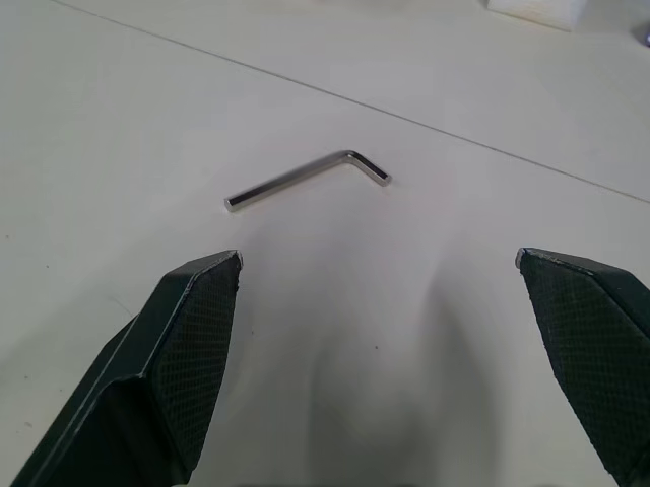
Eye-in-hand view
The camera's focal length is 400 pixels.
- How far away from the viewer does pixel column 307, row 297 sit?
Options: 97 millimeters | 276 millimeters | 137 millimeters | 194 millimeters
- 137 millimeters
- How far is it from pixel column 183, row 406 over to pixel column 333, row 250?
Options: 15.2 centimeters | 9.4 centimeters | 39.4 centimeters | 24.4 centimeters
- 9.4 centimeters
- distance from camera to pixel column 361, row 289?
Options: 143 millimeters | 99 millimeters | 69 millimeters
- 143 millimeters
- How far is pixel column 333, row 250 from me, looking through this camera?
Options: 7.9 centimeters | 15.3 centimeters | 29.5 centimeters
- 15.3 centimeters
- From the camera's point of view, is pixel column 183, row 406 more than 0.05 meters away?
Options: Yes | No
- Yes
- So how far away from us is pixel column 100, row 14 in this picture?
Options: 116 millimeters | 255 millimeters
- 255 millimeters
